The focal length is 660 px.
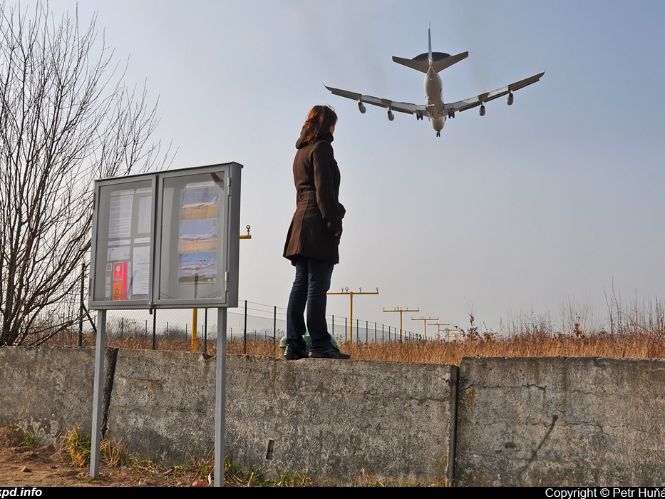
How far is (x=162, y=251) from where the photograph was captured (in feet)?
14.8

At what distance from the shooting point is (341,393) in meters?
4.54

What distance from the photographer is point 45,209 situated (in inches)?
284

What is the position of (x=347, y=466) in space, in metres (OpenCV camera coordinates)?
(0.10, 1.46, 4.46)

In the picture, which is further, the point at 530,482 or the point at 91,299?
the point at 91,299

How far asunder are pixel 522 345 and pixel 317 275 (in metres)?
2.61

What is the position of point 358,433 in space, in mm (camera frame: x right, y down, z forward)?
(172, 1231, 4452)

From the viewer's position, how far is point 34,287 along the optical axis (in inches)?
285

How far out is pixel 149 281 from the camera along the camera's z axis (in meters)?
4.47

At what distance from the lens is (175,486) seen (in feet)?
15.1

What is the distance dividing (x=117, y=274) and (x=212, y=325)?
12.9 metres

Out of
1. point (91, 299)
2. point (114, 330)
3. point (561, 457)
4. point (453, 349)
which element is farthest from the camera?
point (114, 330)

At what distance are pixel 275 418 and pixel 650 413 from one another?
2412 millimetres

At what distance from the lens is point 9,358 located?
5.99m

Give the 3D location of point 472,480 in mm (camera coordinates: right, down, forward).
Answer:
(874, 1436, 4146)

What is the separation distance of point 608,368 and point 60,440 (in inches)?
167

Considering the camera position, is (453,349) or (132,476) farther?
(453,349)

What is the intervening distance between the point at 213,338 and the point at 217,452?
49.2ft

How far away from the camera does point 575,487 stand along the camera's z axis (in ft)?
12.8

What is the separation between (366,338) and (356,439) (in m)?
6.36

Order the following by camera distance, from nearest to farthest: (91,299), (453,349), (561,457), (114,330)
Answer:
1. (561,457)
2. (91,299)
3. (453,349)
4. (114,330)

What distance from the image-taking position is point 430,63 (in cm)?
3577

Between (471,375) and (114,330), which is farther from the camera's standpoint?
(114,330)
